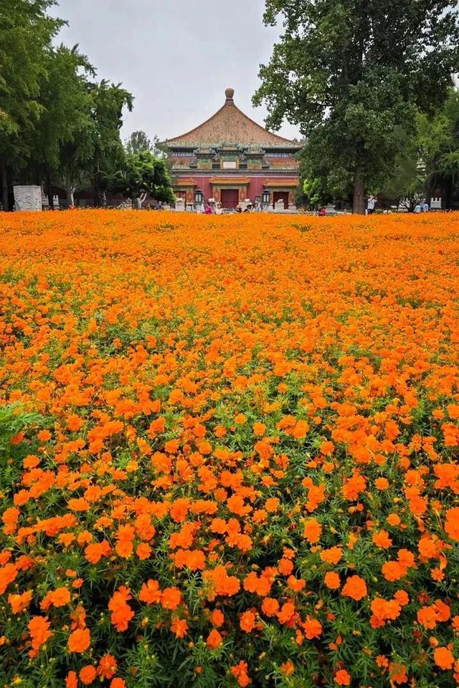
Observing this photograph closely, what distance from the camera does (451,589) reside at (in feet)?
5.72

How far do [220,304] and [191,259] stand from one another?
9.23 feet

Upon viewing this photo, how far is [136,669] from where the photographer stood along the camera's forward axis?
4.98ft

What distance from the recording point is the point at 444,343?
11.6 ft

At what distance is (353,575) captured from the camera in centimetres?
178

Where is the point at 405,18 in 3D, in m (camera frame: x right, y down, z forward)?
(5.76, -10.66, 15.50)

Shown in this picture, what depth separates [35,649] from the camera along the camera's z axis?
149 cm

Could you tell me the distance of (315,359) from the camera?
3.30 meters

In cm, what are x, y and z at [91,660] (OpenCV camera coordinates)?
(-46, 105, 158)

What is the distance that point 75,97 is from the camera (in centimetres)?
1808

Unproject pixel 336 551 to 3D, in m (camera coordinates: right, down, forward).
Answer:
(0.38, 0.73, 1.67)

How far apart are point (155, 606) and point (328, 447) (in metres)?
0.95

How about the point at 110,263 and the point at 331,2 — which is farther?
the point at 331,2

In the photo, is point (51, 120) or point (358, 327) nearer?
point (358, 327)

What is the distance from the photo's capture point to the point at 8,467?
2.13m

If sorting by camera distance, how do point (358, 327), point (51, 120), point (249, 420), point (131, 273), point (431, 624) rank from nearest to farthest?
point (431, 624) → point (249, 420) → point (358, 327) → point (131, 273) → point (51, 120)

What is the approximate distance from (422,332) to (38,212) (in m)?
13.3

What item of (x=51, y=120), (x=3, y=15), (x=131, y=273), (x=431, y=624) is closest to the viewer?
(x=431, y=624)

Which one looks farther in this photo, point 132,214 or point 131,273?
point 132,214

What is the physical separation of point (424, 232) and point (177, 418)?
869 cm

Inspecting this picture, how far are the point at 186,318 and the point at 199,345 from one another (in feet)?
1.52

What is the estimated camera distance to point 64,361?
11.3 feet

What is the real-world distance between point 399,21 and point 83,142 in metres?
13.5
